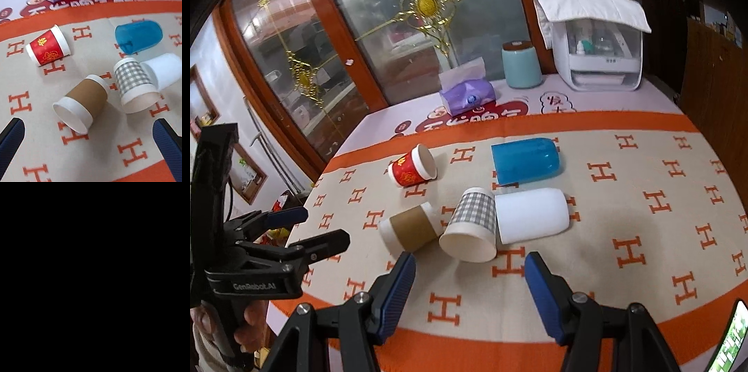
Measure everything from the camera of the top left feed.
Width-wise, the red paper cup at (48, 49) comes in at 7.9 cm.
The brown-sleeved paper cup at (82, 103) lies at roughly 22.5 cm from the camera.
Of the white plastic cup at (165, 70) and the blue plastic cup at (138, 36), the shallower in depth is the white plastic cup.
